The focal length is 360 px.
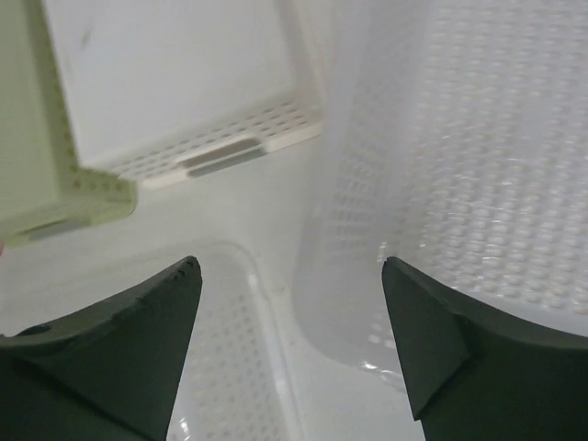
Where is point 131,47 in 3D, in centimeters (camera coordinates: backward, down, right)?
(-26.9, -13.4, -12.4)

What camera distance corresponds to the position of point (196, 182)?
353 millimetres

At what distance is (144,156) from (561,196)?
325mm

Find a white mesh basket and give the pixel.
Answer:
(459, 184)

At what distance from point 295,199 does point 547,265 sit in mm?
207

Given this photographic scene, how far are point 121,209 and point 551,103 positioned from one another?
388 mm

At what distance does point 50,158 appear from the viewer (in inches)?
11.68

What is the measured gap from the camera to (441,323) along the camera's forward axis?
0.09 m

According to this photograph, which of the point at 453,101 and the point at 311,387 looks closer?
the point at 453,101

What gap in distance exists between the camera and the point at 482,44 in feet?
0.89

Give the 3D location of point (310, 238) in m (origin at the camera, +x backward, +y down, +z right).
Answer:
(-0.321, 0.014, 0.013)

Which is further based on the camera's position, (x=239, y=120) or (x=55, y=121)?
(x=55, y=121)

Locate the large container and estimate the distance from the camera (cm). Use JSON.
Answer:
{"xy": [230, 367], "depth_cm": 34.7}

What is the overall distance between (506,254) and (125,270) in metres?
0.36

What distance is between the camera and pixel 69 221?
370mm

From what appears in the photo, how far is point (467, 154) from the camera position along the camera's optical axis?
279mm

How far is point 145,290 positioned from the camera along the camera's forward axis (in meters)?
0.10

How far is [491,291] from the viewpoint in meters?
0.28

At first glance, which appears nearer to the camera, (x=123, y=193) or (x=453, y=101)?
(x=453, y=101)
